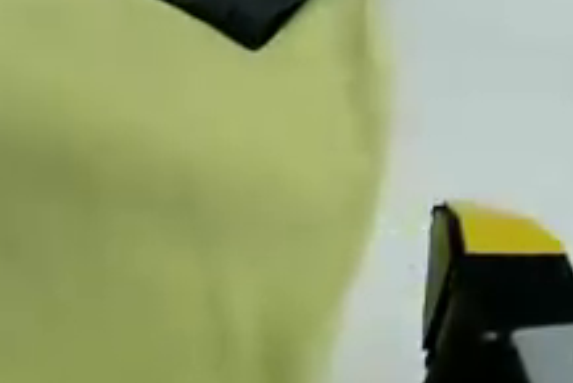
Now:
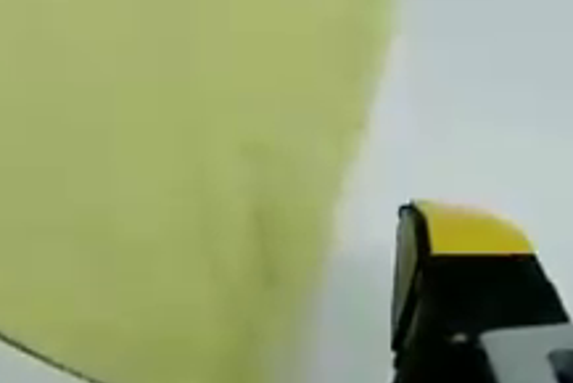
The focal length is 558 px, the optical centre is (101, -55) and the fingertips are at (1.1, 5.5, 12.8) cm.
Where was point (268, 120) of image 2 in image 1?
[279, 267]
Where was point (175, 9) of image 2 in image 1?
[200, 166]
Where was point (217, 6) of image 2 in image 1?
[237, 164]
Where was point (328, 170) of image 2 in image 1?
[329, 307]
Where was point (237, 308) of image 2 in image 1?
out of view
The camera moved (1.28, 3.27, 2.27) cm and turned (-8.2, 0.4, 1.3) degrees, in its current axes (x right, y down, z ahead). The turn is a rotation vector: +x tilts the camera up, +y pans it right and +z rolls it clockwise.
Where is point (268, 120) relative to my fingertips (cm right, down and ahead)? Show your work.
Match in image 1: (279, 267)
Lens distortion: too large to triangulate
Depth ≈ 15.1 cm
Right of the camera ≈ 4.8 cm
Down from the camera ≈ 5.1 cm
From the fingertips = (right, down, depth) - fingertips = (4.8, 5.1, 15.1) - (1.1, 5.5, 12.8) = (3.7, -0.4, 2.3) cm
If I closed now, would that point be between the fingertips? no
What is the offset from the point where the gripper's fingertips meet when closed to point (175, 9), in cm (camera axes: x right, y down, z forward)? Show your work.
Match in image 1: (200, 166)
Lens distortion: too large to triangulate
Depth ≈ 18.4 cm
Right of the camera = (x - centre x) · depth / focal length = (175 - 101) · 18.4 / 558 = 2.4 cm
Down from the camera = (y - centre y) · depth / focal length = (9 - (-55)) · 18.4 / 558 = 2.1 cm
From the fingertips = (right, down, depth) - fingertips = (2.4, 2.1, 18.4) - (1.1, 5.5, 12.8) = (1.3, -3.4, 5.6) cm
If I closed now, would that point be between the fingertips? no
